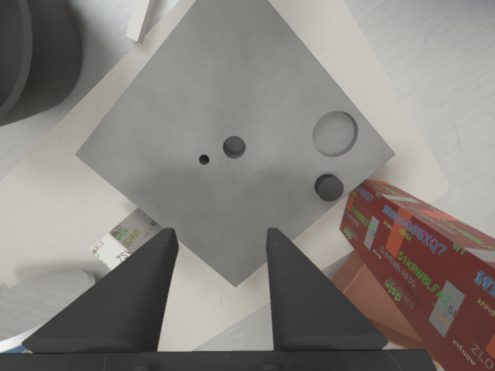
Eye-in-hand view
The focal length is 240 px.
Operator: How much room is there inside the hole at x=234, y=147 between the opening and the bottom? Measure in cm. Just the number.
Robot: 1.6
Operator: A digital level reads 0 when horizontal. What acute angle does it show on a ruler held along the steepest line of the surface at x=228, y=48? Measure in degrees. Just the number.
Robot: 0
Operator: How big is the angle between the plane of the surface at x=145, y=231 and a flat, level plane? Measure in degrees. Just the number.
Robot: 90
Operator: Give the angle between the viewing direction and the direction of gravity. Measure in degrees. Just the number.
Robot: 17
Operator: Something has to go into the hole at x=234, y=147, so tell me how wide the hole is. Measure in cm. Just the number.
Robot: 1.6
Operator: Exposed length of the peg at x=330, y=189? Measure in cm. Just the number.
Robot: 0.9
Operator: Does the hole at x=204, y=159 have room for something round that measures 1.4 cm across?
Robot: No.
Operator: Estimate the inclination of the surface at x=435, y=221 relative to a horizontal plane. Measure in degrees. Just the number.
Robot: 90
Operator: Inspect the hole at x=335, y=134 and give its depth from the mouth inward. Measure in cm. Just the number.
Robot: 0.7
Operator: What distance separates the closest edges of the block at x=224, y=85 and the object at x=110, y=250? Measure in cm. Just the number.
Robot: 0.6
